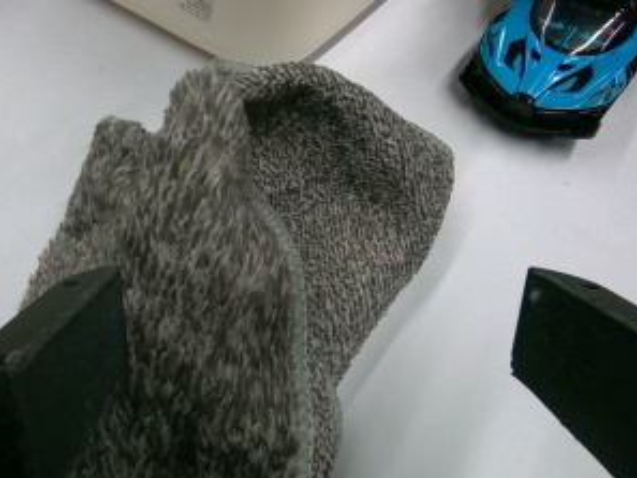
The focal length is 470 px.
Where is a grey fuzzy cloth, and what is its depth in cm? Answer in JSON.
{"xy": [245, 219], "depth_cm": 12.6}
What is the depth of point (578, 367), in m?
0.065
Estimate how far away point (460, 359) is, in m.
0.165
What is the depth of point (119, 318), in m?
0.096
